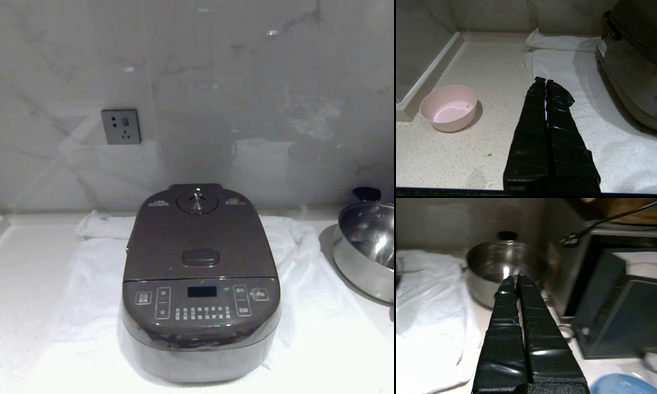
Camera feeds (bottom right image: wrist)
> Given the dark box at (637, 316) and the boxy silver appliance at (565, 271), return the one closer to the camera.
dark box
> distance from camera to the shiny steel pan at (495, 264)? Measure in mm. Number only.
720
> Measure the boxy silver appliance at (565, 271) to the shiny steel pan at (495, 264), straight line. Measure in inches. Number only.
10.1
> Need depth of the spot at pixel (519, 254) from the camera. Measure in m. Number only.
0.728
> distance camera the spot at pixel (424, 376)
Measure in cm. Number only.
43.3
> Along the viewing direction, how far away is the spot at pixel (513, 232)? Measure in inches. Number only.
30.2
